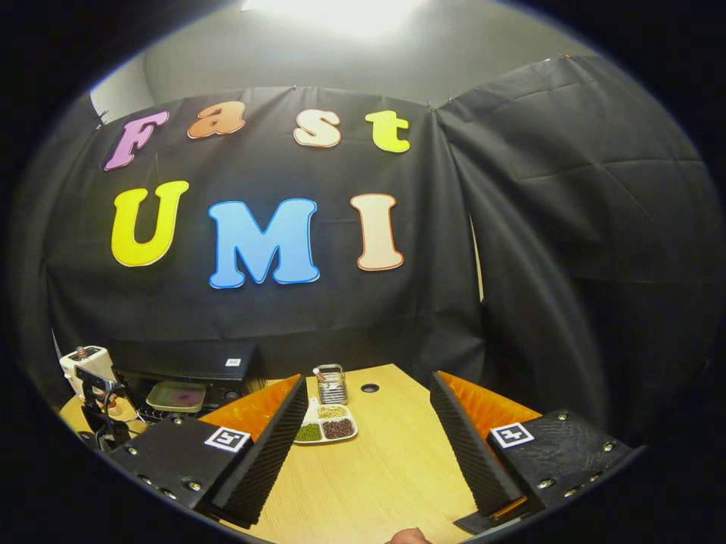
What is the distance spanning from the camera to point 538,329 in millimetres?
605

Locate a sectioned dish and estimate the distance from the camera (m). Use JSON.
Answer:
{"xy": [327, 425], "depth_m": 0.417}

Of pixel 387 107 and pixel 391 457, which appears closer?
pixel 391 457

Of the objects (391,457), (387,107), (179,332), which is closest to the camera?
(391,457)

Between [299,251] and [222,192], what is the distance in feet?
1.023

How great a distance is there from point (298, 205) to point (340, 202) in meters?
0.129

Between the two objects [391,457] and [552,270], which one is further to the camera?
[552,270]

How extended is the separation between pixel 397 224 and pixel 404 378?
54.4cm

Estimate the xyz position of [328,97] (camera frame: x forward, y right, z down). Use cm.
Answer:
(69.1, -13.5, -76.9)

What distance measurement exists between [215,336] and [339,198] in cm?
59.4

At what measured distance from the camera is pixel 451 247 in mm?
797

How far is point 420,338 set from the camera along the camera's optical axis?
79.6 cm

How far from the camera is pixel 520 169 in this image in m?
0.603

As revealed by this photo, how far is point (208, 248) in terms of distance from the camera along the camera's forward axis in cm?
57.1

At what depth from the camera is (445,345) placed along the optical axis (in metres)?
0.802

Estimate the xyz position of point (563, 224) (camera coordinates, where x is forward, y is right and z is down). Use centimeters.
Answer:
(51.8, 58.9, -16.6)

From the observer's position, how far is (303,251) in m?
0.660

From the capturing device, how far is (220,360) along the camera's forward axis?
41.0 centimetres
